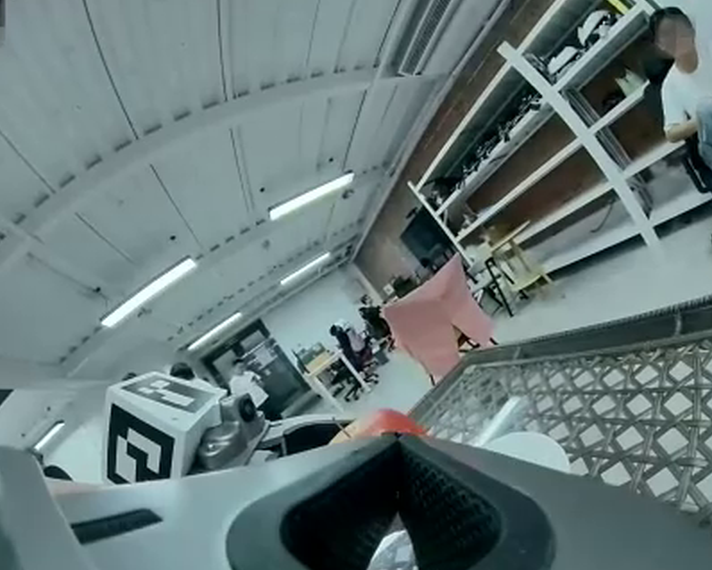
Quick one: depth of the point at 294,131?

About 2.74 m

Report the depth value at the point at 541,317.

About 1.96 m

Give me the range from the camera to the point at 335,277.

About 5.28 m

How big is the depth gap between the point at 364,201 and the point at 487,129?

About 2.35 m

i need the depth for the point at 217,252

About 3.64 m

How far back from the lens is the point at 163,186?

About 2.23 m

